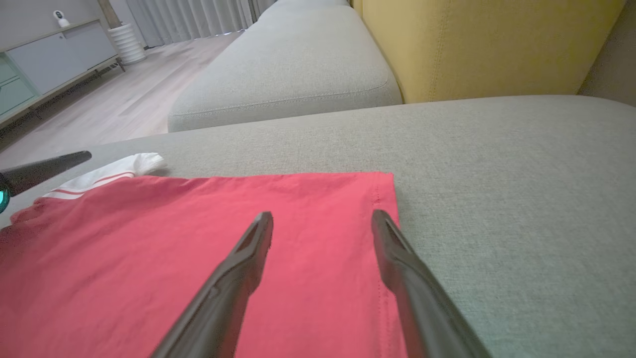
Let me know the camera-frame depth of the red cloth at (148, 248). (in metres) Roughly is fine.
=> approx. 0.20 m
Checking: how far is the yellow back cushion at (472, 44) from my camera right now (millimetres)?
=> approx. 387 mm
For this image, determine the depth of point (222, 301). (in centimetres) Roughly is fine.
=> approx. 7 cm
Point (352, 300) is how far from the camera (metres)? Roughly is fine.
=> approx. 0.15 m
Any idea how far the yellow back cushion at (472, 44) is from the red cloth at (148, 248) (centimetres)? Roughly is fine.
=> approx. 52 cm
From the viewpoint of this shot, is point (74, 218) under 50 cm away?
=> yes
